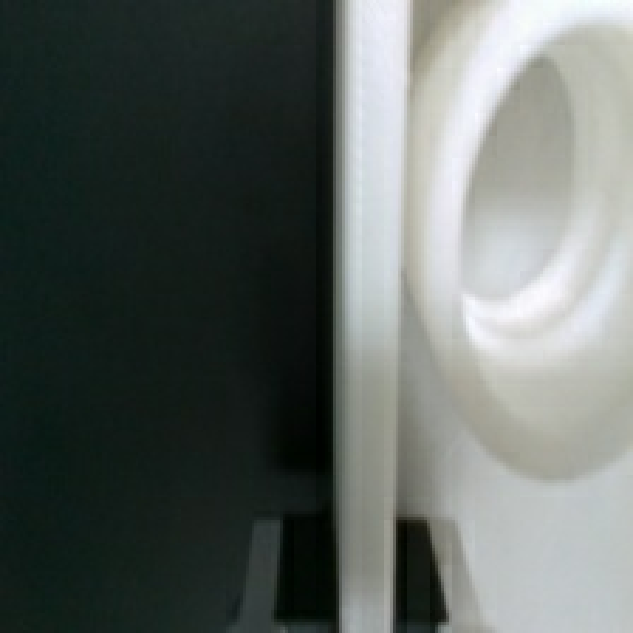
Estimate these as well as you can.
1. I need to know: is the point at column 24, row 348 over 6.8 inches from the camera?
No.
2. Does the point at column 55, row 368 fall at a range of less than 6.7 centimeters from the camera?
No.
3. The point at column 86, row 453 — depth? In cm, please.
8.8 centimeters from the camera.
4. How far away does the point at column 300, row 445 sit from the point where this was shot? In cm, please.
Around 8.8 centimeters.
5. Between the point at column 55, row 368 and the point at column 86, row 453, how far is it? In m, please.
Somewhere around 0.011 meters.
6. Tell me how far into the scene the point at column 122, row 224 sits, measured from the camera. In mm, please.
About 81 millimeters from the camera.
